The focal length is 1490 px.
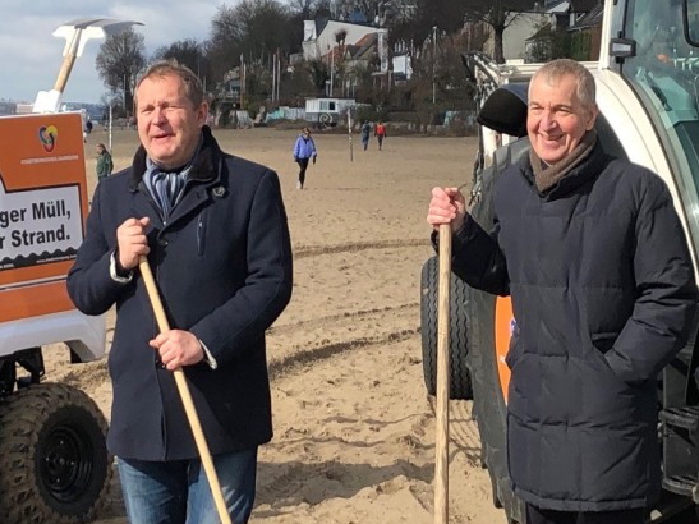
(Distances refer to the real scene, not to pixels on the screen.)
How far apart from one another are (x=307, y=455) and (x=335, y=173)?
3034 cm

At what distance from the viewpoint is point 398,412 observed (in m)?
9.12

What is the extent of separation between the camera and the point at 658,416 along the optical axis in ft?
14.8

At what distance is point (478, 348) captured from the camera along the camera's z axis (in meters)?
6.03

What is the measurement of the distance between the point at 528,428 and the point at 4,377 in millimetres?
3340

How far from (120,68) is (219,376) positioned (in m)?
76.0

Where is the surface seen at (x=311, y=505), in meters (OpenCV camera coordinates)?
(-0.18, 1.13, 7.00)

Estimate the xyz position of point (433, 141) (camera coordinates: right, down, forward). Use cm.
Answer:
(333, -477, 5869)

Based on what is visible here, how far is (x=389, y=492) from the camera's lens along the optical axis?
718cm

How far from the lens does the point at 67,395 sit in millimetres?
6798

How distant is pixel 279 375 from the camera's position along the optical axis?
10409mm

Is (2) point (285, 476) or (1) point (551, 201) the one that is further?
(2) point (285, 476)

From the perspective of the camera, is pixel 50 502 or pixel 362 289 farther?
pixel 362 289

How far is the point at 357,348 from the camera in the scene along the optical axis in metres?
11.4

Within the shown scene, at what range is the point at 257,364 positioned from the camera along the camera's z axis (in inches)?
170

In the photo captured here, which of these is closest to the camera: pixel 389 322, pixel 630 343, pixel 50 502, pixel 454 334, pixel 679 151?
pixel 630 343

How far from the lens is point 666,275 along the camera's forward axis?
3997 millimetres

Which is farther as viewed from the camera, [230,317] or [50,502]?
[50,502]

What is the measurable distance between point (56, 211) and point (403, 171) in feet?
105

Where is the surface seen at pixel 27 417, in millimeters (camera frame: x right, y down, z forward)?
(-1419, 683, 6610)

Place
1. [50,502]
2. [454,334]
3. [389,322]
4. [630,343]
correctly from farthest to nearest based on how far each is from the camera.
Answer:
[389,322] > [454,334] > [50,502] > [630,343]

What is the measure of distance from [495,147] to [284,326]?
162 inches

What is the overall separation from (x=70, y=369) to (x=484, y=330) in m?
5.21
